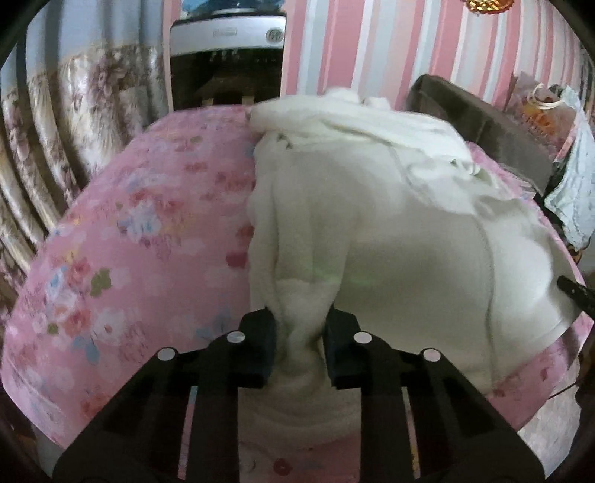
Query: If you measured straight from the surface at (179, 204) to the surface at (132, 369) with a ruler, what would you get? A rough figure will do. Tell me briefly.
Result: Around 17 cm, point to point.
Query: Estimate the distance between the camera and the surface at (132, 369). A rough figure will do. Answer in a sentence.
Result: It's about 11 cm away.
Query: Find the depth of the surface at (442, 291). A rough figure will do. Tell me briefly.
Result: 14 cm.
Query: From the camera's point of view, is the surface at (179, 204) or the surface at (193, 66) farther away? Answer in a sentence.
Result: It would be the surface at (193, 66).
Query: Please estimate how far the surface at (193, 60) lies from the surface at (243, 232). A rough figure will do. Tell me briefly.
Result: About 63 cm, straight-line.
